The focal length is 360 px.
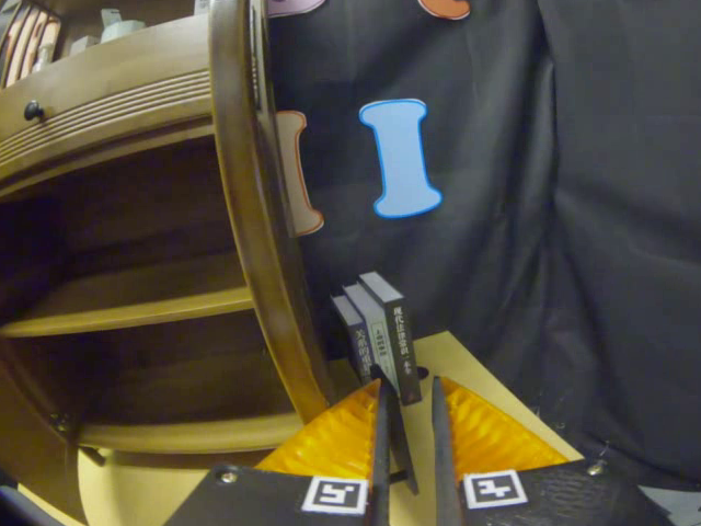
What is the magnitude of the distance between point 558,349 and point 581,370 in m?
0.120

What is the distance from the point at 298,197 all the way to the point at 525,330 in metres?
0.798

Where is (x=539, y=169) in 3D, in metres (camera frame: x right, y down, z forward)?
(0.475, -0.266, 0.765)

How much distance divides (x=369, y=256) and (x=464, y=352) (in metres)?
0.352

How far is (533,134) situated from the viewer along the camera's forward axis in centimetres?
74.1

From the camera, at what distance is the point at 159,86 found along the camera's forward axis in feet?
0.911

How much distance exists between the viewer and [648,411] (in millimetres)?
625

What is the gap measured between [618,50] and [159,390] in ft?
4.485

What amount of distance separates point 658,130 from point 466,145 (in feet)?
1.507

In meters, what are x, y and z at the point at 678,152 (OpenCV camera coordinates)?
(0.642, -0.237, 0.432)

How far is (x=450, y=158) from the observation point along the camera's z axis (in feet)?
2.497

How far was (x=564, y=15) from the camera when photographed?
21.66 inches

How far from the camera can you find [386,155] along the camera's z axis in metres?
0.733

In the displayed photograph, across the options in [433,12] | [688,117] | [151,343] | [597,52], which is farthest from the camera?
[151,343]

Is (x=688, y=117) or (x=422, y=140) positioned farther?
(x=422, y=140)

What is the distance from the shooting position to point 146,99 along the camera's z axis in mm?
278

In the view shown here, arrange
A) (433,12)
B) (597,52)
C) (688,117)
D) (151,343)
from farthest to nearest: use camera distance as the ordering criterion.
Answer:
(151,343), (433,12), (597,52), (688,117)

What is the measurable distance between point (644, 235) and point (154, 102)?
2.953ft

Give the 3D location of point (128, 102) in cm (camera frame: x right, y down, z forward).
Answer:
(-23.9, -17.7, 27.5)

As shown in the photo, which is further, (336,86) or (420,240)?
(420,240)

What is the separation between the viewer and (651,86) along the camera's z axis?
432 millimetres

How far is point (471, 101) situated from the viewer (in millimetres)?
724

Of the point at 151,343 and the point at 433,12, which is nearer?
the point at 433,12
